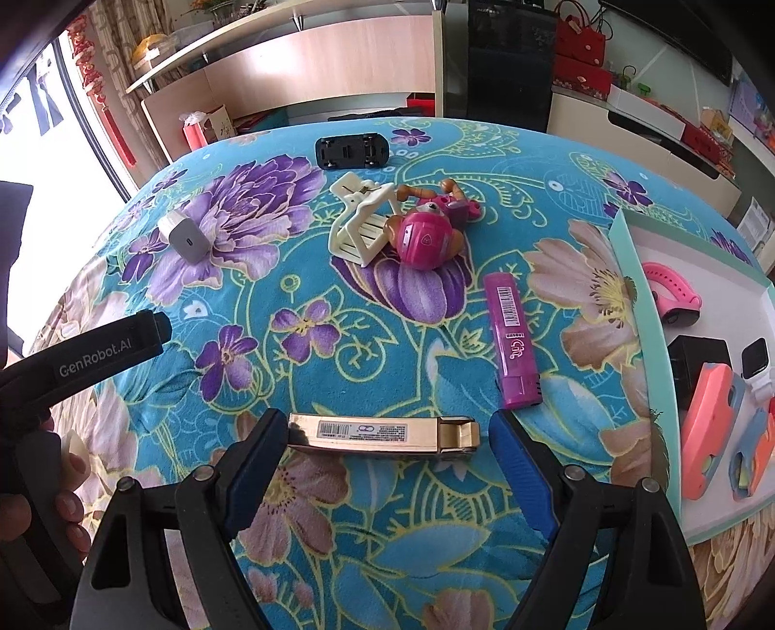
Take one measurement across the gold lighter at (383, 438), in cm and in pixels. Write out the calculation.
True span ~ 1.5 cm
Endpoints: (383, 455), (384, 417)
Span in pixels = sqrt((384 - 383)**2 + (455 - 417)**2) = 38 px
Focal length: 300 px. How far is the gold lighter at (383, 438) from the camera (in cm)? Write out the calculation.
Distance from the camera = focal length * true span / span in pixels = 300 * 1.5 / 38 = 11.8 cm
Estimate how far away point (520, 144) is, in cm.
25.0
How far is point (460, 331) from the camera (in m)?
0.16
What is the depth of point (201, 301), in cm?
18.6
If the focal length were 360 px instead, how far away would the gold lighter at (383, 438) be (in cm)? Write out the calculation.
Distance from the camera = focal length * true span / span in pixels = 360 * 1.5 / 38 = 14.2 cm
